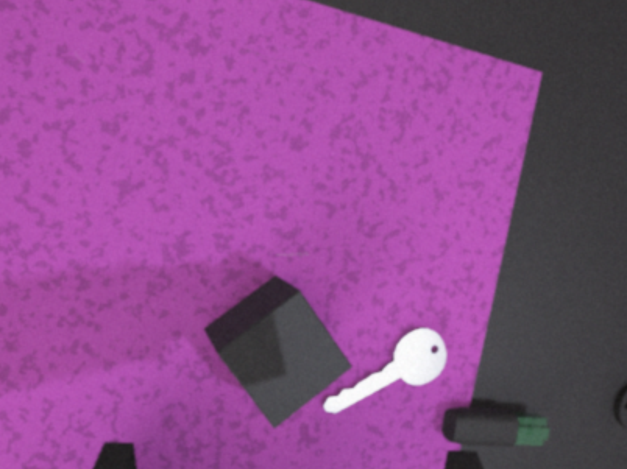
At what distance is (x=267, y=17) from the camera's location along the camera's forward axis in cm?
22.0

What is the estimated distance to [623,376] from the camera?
28.6 centimetres

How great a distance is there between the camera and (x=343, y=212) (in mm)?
235

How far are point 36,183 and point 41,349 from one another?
0.056m

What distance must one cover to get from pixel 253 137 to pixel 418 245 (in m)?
0.078

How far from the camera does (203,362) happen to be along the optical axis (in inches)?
8.81

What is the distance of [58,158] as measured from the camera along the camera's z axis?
0.203 metres

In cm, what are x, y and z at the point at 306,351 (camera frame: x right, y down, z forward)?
(-0.2, 3.8, 20.0)

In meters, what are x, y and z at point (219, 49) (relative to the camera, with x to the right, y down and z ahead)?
(-0.033, -0.065, 0.216)

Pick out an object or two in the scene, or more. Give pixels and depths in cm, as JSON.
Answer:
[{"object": "cube", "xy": [278, 349], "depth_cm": 19.8}, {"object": "key", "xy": [403, 365], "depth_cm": 24.4}, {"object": "plug", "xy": [493, 427], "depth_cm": 25.0}]

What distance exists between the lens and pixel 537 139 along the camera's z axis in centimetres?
26.1

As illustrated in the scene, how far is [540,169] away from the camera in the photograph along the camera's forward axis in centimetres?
26.3

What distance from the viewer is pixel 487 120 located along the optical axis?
25.0 centimetres
